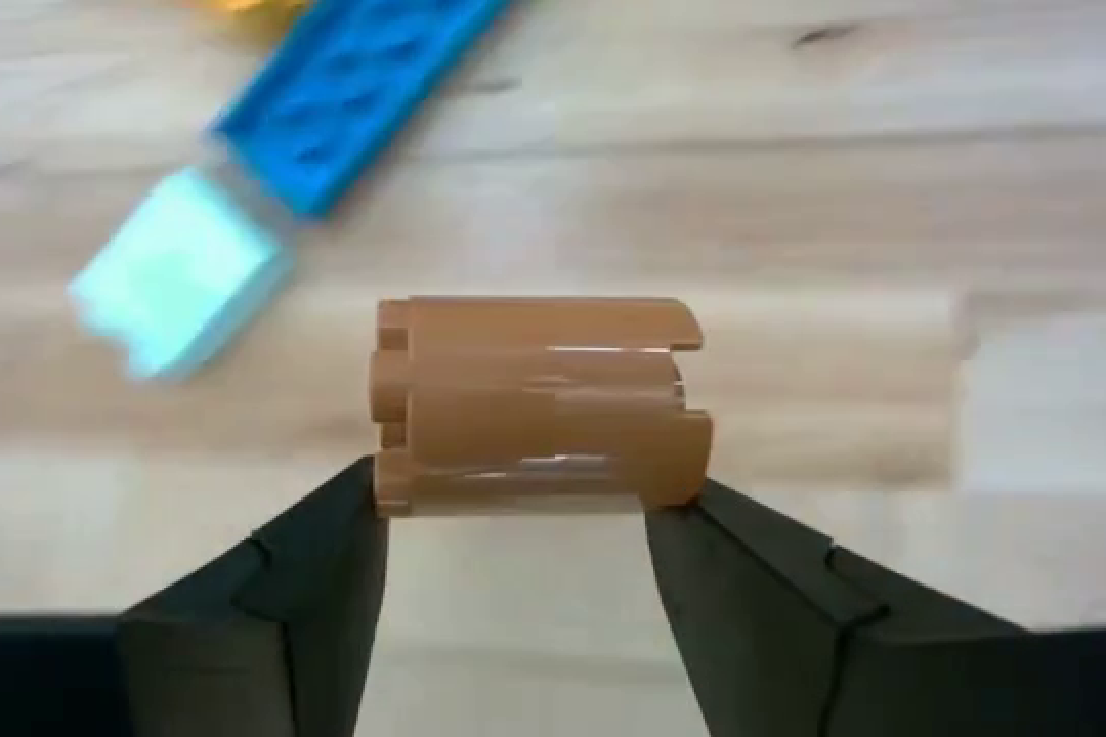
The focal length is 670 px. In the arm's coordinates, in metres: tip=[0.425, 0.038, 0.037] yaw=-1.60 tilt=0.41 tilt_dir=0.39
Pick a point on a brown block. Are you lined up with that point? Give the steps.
Brown block: at (541, 402)
Going straight down, the gripper lands at: (521, 483)
Gap right in the picture ≈ 0.005 m
Gap up in the picture ≈ 0.014 m
Picture right, in the arm's axes = (cos(yaw), sin(yaw)) = (cos(-1.60), sin(-1.60)) = (-0.029, -1.000)
Picture up, in the arm's axes = (-sin(yaw), cos(yaw)) = (1.000, -0.029)
Move = gap right × picture right + gap up × picture up = 0.005 × (-0.029, -1.000) + 0.014 × (1.000, -0.029) = (0.014, -0.005) m
New position = tip + move = (0.425, 0.038) + (0.014, -0.005) = (0.439, 0.033) m
Length of the move = √(0.014² + (-0.005)²) = 0.015 m
Lined up (within 0.02 m)? 0.015 < 0.02, so yes
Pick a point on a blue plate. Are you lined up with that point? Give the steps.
Blue plate: at (359, 93)
Going straight down, the gripper lands at: (521, 483)
Gap right in the picture ≈ -0.039 m
Gap up in the picture ≈ 0.082 m
Picture right, in the arm's axes = (cos(yaw), sin(yaw)) = (cos(-1.60), sin(-1.60)) = (-0.029, -1.000)
Picture up, in the arm's axes = (-sin(yaw), cos(yaw)) = (1.000, -0.029)
Move = gap right × picture right + gap up × picture up = -0.039 × (-0.029, -1.000) + 0.082 × (1.000, -0.029) = (0.083, 0.037) m
New position = tip + move = (0.425, 0.038) + (0.083, 0.037) = (0.508, 0.075) m
Length of the move = √(0.083² + 0.037²) = 0.091 m
Lined up (within 0.02 m)? 0.091 ≥ 0.02, so no
